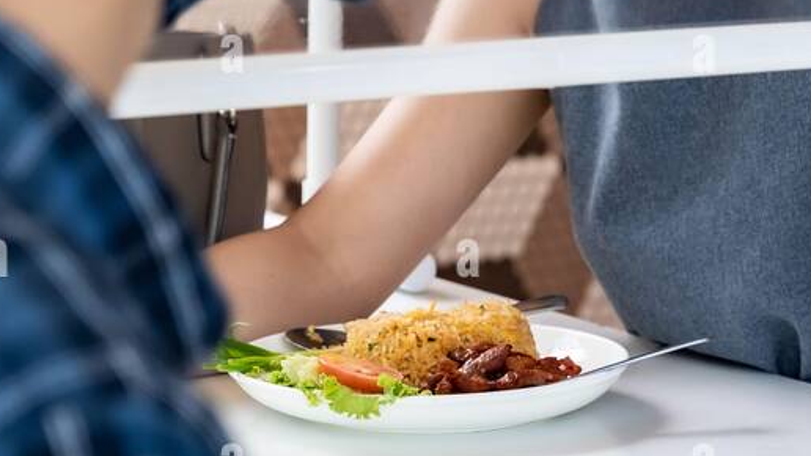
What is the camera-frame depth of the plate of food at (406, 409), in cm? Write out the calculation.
Opposite edges: (230, 373), (600, 399)
Physical span across the line of sight ≈ 27.3 cm
Span in the image = √((600 - 230)² + (399 - 373)²) = 371 px
Focal length ≈ 2110 px
Depth = focal length · physical span / span in the image = 2110 · 27.3 / 371 = 155.3 cm
